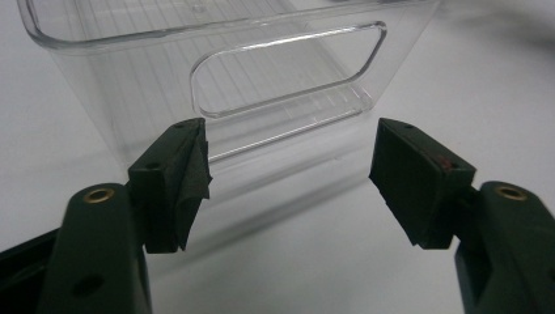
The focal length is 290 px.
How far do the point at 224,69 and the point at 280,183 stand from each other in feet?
0.290

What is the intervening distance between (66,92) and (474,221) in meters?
0.199

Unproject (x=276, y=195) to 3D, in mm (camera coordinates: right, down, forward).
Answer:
(-1, 20, 149)

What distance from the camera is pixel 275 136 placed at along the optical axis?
0.544ft

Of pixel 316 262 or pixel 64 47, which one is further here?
pixel 316 262

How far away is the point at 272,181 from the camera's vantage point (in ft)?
0.501

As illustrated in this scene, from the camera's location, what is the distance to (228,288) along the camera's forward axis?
12.2cm

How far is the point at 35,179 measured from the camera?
0.432 feet

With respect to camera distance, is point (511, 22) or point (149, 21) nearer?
point (149, 21)

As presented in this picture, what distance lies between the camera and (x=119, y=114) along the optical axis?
3.78 inches

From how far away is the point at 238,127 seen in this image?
16.5cm

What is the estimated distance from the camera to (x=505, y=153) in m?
0.191

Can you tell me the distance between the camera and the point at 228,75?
0.186 metres

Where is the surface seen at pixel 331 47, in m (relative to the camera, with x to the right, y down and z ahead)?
(0.042, -0.086, 0.221)

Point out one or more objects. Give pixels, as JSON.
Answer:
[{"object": "clear plastic bin", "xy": [229, 79]}]

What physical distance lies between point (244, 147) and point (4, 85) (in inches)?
5.35

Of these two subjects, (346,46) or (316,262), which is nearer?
(316,262)
